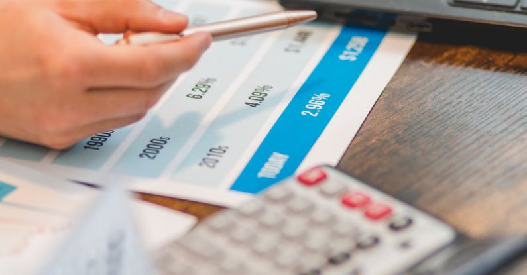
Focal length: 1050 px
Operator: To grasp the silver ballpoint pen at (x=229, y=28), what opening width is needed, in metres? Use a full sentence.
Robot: The physical width of the silver ballpoint pen at (x=229, y=28) comes out to 0.010 m.
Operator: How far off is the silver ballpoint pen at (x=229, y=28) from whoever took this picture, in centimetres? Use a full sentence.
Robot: The silver ballpoint pen at (x=229, y=28) sits 54.7 cm from the camera.
